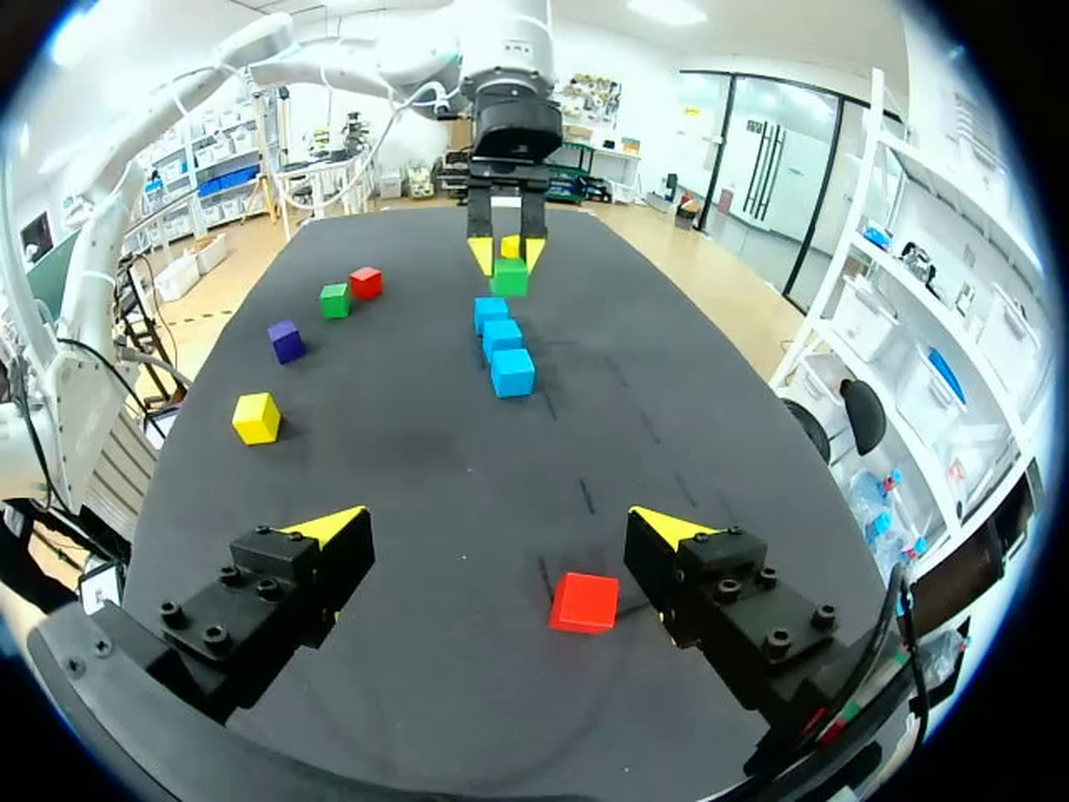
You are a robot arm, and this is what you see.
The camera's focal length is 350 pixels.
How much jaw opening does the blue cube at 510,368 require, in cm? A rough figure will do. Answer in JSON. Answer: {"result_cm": 4}
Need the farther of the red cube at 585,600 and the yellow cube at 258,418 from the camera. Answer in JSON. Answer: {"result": "yellow cube"}
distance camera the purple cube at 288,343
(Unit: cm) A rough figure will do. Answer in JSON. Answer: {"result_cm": 30}
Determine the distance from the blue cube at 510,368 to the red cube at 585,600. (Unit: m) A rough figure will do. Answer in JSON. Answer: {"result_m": 0.19}
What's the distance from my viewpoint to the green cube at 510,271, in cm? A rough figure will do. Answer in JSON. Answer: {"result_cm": 30}
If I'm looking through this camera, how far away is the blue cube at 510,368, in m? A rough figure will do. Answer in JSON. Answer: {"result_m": 0.29}
